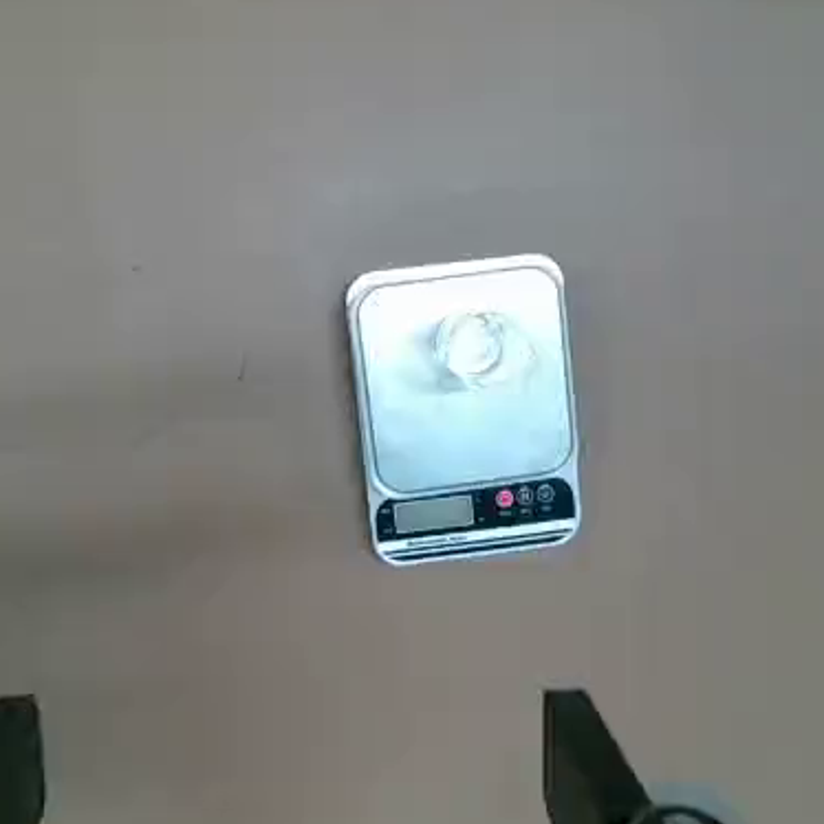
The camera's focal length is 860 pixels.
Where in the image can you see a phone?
The camera can't see the phone from here.
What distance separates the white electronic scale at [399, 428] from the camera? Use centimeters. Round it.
57 cm
